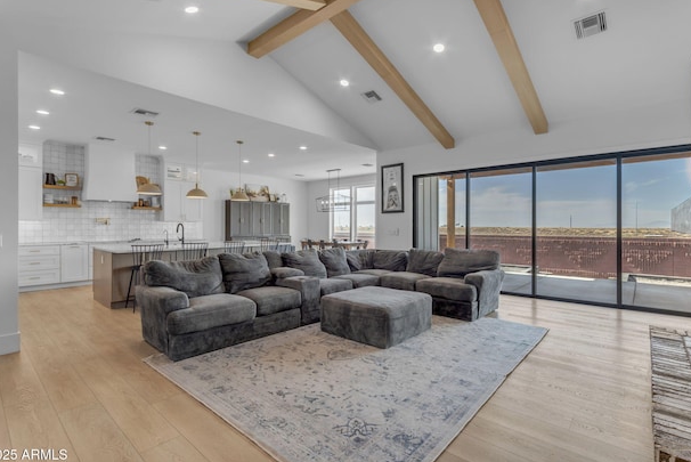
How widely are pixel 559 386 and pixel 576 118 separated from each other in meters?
4.19

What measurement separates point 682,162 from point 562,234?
1.65 meters

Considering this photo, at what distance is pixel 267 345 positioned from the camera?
3.43 metres

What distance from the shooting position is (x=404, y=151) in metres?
7.13

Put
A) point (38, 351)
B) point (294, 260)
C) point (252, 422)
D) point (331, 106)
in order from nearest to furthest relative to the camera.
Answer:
1. point (252, 422)
2. point (38, 351)
3. point (294, 260)
4. point (331, 106)

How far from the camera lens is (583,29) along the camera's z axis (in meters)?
3.88

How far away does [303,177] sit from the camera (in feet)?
35.3

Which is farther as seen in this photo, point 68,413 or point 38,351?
point 38,351

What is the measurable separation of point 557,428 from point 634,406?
68cm

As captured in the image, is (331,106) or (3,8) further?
(331,106)

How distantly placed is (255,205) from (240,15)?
610 cm

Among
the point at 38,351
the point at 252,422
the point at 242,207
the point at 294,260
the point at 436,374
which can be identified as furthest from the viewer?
the point at 242,207

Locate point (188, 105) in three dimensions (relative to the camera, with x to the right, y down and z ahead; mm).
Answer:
(-1990, -1592, 4634)

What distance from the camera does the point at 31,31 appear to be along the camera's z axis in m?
3.42

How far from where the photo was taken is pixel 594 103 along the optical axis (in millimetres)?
4879

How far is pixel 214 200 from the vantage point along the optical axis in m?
9.40

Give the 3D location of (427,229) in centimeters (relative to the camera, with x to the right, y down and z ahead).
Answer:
(159, -2, 706)

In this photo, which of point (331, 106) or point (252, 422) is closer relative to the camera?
point (252, 422)

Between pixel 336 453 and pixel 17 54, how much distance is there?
14.2 ft

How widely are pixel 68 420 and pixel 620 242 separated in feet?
20.4

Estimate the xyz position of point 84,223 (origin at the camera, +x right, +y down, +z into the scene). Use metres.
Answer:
(-5.08, -0.15, 7.13)

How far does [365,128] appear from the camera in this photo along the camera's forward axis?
22.4ft

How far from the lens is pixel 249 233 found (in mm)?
9744
